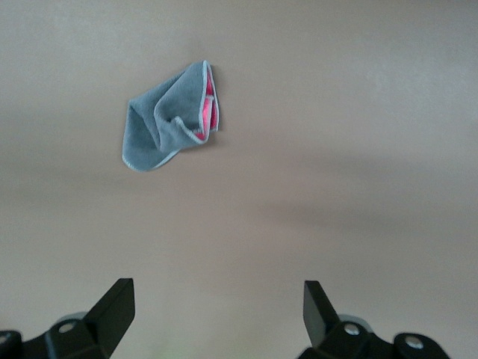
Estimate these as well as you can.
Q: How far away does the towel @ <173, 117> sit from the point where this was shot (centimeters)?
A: The camera is 42 centimeters from the towel @ <173, 117>.
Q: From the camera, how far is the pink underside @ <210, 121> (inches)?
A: I'd say 18 inches.
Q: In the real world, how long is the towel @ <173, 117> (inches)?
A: Around 7 inches, longest side.
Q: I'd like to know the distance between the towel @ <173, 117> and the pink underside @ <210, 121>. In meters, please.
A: They're about 0.06 meters apart.
